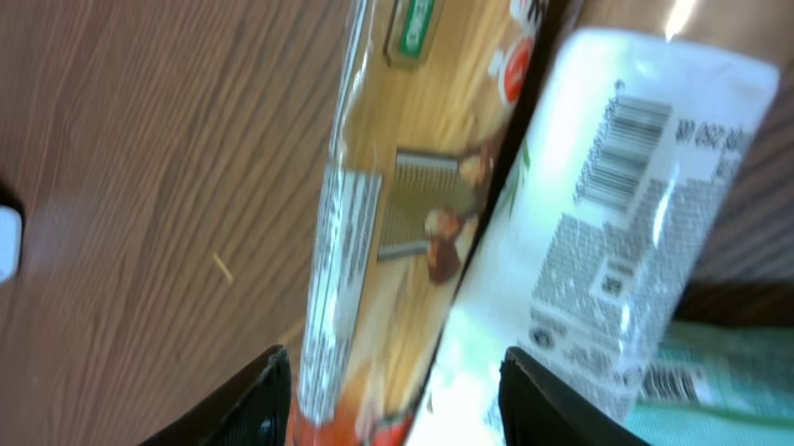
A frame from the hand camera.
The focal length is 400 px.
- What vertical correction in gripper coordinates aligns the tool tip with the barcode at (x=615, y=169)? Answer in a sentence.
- Move 4.1 centimeters up.
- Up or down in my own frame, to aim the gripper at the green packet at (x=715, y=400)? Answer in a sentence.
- Move the gripper down.
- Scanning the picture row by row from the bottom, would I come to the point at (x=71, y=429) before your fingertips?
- Yes.
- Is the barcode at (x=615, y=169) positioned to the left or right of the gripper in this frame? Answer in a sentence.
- For the barcode at (x=615, y=169), it's right.
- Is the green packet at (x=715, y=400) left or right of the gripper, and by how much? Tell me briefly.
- Should be 9.4 centimeters right.
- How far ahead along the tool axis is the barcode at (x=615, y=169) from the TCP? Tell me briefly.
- Around 2.6 centimeters forward.
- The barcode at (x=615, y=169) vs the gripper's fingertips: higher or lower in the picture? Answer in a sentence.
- The barcode at (x=615, y=169) is higher in the picture.
